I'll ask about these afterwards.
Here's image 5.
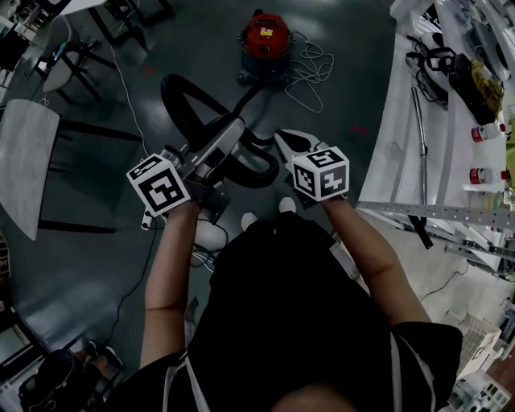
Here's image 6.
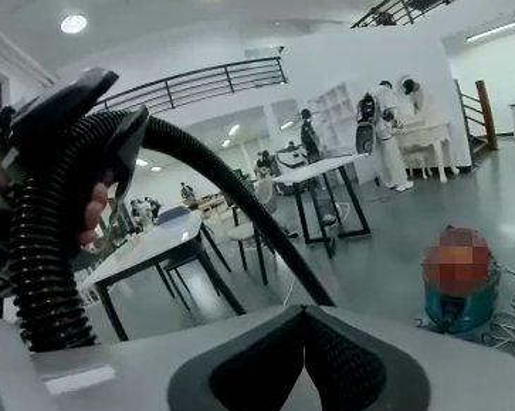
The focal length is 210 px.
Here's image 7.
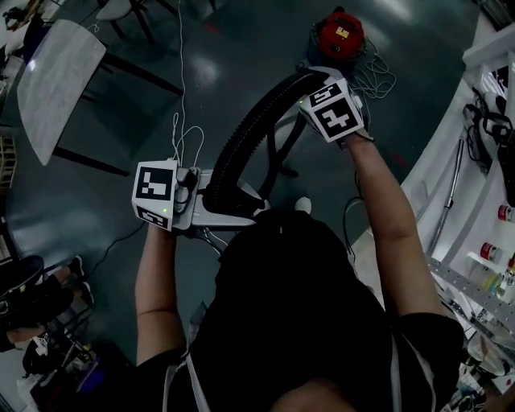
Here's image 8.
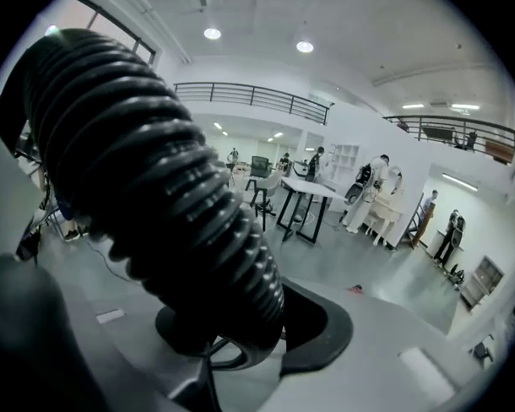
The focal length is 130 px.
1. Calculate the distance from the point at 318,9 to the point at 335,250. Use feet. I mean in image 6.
In the real scene, the point at 318,9 and the point at 335,250 are separated by 26.8 ft, point to point.
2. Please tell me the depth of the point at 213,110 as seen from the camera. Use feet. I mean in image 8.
The image puts the point at 213,110 at a depth of 14.0 ft.
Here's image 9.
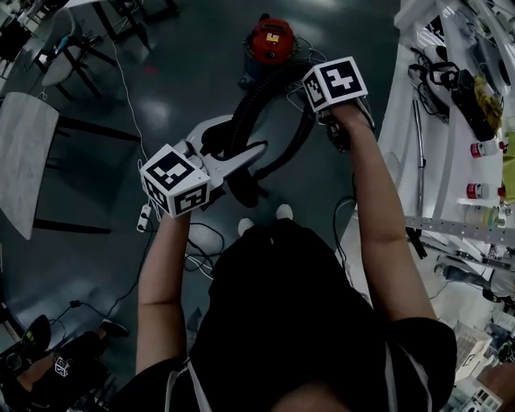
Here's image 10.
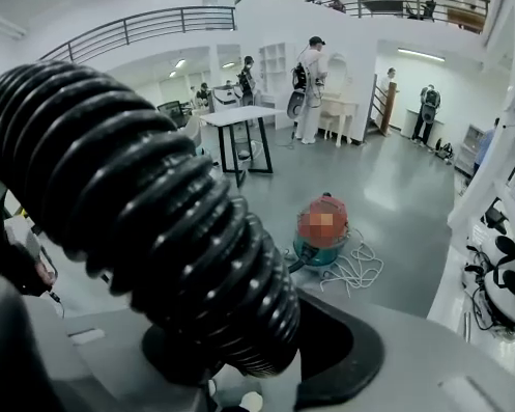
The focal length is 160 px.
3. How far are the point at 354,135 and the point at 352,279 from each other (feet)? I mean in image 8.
The distance from the point at 354,135 to the point at 352,279 is 13.0 ft.
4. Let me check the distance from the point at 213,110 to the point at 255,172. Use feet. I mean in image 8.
Between the point at 213,110 and the point at 255,172, the distance is 10.5 ft.
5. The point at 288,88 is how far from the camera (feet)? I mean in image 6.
The range from the camera to the point at 288,88 is 18.5 ft.
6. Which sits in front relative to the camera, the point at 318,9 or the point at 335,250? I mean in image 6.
Depth-wise, of the point at 318,9 and the point at 335,250, the nearer is the point at 335,250.
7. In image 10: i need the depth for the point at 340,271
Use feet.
Along the camera's viewing axis, the point at 340,271 is 3.3 ft out.
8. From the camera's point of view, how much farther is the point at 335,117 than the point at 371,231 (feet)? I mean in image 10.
The range offset of the point at 335,117 beyond the point at 371,231 is 4.6 ft.
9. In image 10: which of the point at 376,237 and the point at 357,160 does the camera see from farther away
As for the point at 376,237 and the point at 357,160, the farther away is the point at 357,160.
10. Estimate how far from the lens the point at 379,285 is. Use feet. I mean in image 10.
From the lens, the point at 379,285 is about 2.8 ft away.
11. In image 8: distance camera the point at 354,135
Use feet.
The camera is separated from the point at 354,135 by 10.1 ft.
